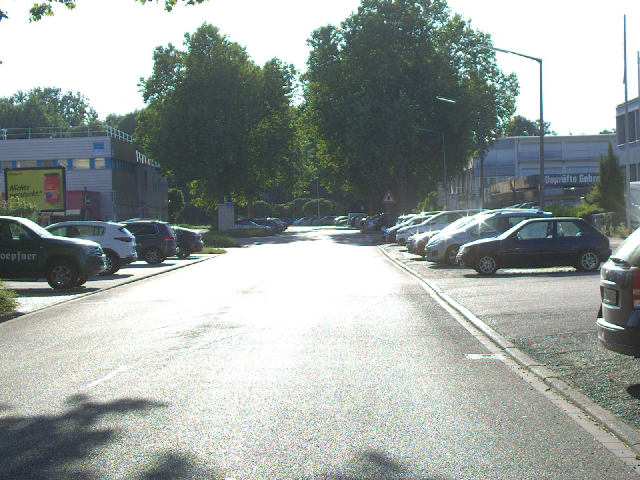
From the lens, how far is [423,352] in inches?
664

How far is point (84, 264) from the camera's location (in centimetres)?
3403

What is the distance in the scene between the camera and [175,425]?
34.3 ft

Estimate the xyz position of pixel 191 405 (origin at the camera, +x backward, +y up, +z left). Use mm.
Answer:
(-11687, -1396, 1092)

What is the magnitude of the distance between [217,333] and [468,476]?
1106 cm

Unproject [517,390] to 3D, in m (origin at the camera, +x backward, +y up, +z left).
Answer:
(-12.91, -1.41, -1.86)

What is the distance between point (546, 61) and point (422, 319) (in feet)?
138

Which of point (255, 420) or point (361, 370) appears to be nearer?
point (255, 420)

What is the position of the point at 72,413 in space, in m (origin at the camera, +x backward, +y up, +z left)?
(-11.31, -1.42, 2.04)

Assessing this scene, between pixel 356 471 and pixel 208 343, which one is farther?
pixel 208 343

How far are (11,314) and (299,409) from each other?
501 inches

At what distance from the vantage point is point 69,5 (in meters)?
30.8

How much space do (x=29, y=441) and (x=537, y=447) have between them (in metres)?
3.64

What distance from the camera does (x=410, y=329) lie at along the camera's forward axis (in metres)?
20.0

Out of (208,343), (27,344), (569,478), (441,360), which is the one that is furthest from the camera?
(27,344)

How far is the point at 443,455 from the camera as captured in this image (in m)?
9.15

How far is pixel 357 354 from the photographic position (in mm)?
16505

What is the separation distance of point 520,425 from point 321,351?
6447 mm

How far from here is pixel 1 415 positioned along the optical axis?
11461mm

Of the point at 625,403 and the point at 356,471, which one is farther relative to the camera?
the point at 625,403

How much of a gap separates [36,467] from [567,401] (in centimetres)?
515

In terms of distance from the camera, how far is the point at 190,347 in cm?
1722

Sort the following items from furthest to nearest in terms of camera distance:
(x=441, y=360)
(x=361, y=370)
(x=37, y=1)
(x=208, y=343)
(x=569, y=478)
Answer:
(x=37, y=1)
(x=208, y=343)
(x=441, y=360)
(x=361, y=370)
(x=569, y=478)
